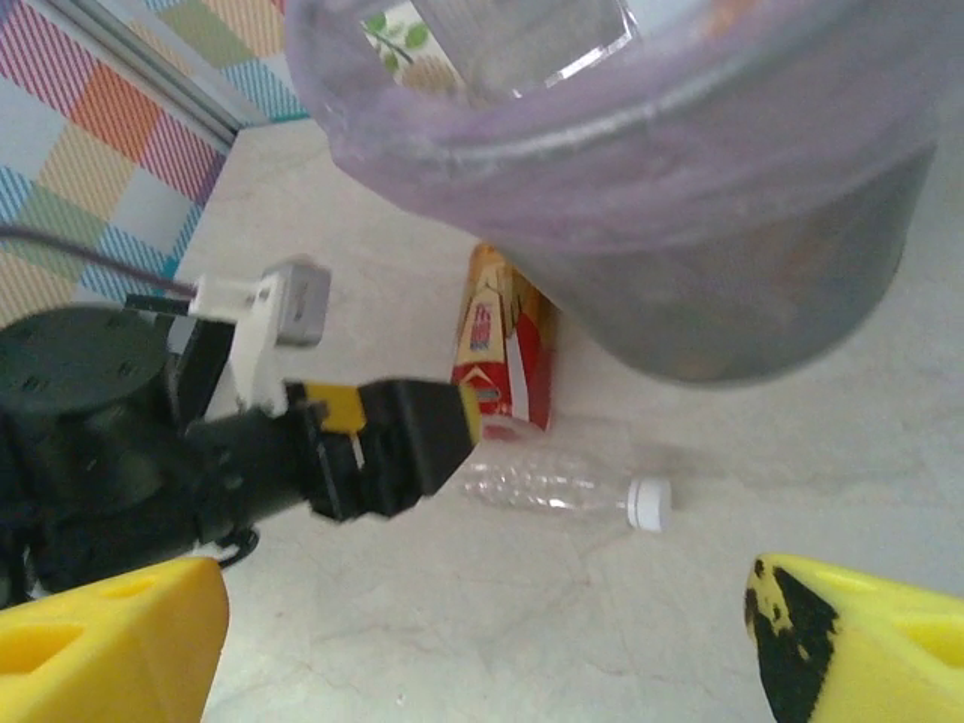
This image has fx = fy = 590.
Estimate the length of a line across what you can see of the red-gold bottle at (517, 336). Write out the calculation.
True size ≈ 7.3 cm
Edge pixels: (458, 328), (554, 342)
Size in pixels = √((554 - 458)² + (342 - 328)²) = 97 px
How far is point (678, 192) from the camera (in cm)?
16.5
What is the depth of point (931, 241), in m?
0.354
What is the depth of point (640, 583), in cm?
36.6
